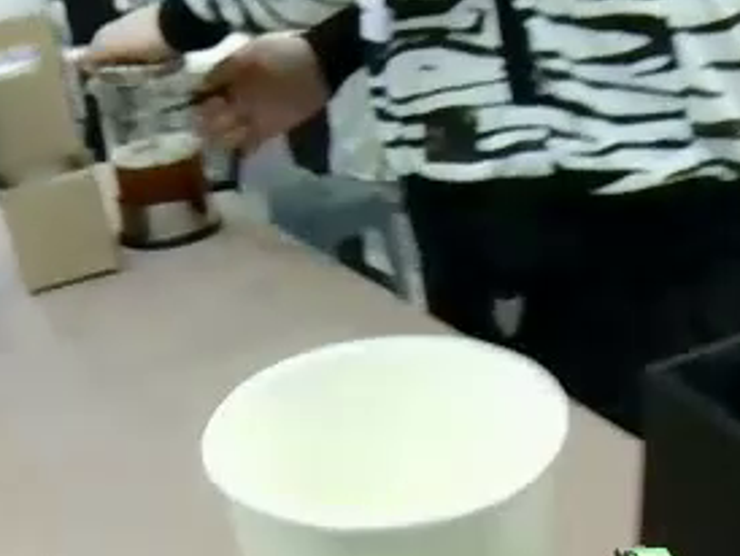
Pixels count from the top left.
(1) How far into the scene is pixel (463,17), counting from the camera? Use a full sentence.
Solution: The distance from the camera to pixel (463,17) is 664 mm.
(2) the depth at pixel (660,179)? Use a full sentence.
Solution: The camera is separated from pixel (660,179) by 635 mm.
(3) Which is at a greater distance from the camera, pixel (212,406) or pixel (536,236)? Use a full sentence.
Solution: Looking at pixel (212,406) and pixel (536,236), the one further back is pixel (536,236).
(4) Of pixel (600,327) and pixel (236,438), which lies nearer to the camera? Use a full sentence.
Solution: The nearer to the camera, of pixel (600,327) and pixel (236,438), is pixel (236,438).
(5) For this image, determine the depth of pixel (149,349). Use a full sentence.
Solution: Pixel (149,349) appears at a camera distance of 674 mm.
